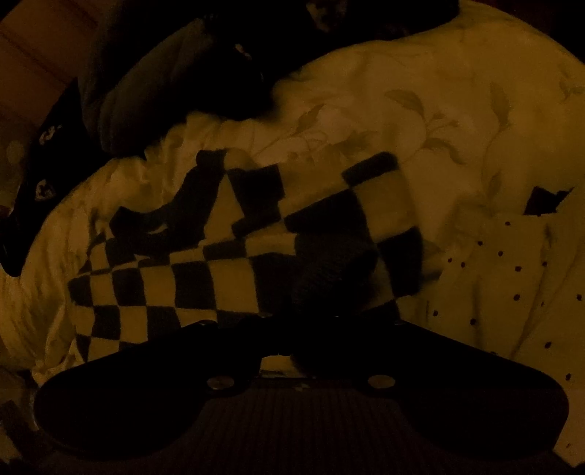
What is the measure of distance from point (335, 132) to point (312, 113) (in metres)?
0.034

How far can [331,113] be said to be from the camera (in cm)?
21.3

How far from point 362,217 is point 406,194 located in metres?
0.035

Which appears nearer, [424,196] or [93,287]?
[424,196]

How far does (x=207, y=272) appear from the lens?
0.230m

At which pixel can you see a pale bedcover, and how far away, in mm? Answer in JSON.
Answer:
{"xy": [421, 121], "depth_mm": 184}

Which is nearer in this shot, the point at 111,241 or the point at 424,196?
the point at 424,196

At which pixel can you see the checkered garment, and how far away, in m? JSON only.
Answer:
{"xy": [205, 270], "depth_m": 0.231}

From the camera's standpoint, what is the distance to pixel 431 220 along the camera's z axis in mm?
166

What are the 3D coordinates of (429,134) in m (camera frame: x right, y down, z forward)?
(0.100, -0.085, 0.179)

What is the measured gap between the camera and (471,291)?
0.143 m

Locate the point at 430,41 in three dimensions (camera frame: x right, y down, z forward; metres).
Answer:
(0.129, -0.201, 0.188)

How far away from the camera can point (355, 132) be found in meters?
0.201

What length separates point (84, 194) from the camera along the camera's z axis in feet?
1.142

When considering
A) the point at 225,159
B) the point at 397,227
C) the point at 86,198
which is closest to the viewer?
the point at 397,227

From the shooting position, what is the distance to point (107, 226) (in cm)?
31.6

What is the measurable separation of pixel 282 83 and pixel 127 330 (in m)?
0.331

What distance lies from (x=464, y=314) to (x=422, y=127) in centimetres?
14.0

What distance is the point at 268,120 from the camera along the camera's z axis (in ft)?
0.793
